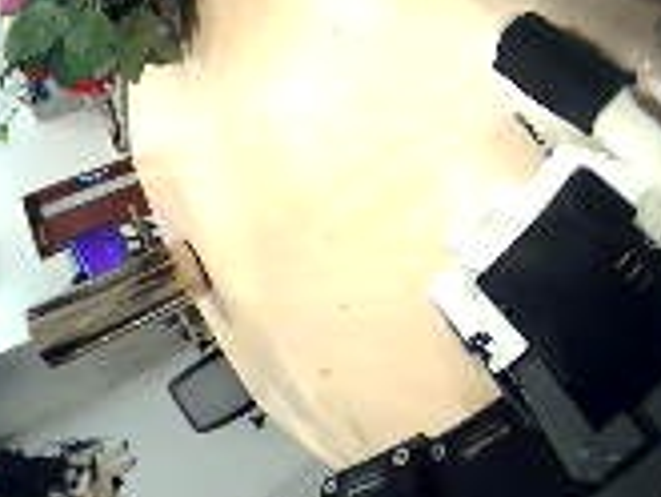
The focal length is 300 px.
Operator: Depth reading at pixel (x=254, y=270)?
Robot: 27.5 cm.
Operator: Please report the distance between the lens and pixel (x=326, y=18).
Robot: 9.2 cm.
Operator: How far does pixel (x=158, y=62) lie from the point of view of this shot?
Robot: 17.8 cm.
Operator: Which is at less depth: pixel (x=394, y=162) or pixel (x=82, y=138)?
Robot: Pixel (x=394, y=162).
Operator: Need to know the nearer one: pixel (x=362, y=378) or pixel (x=526, y=170).
Robot: Pixel (x=526, y=170).
Operator: what's the real distance pixel (x=326, y=18) to pixel (x=254, y=270)
Robot: 22.3 cm.
Operator: Any idea how far pixel (x=394, y=162) is from pixel (x=82, y=138)?
Robot: 482.5 cm.
Operator: Estimate the real-world distance between pixel (x=526, y=170) and pixel (x=158, y=62).
Robot: 24.3 cm.
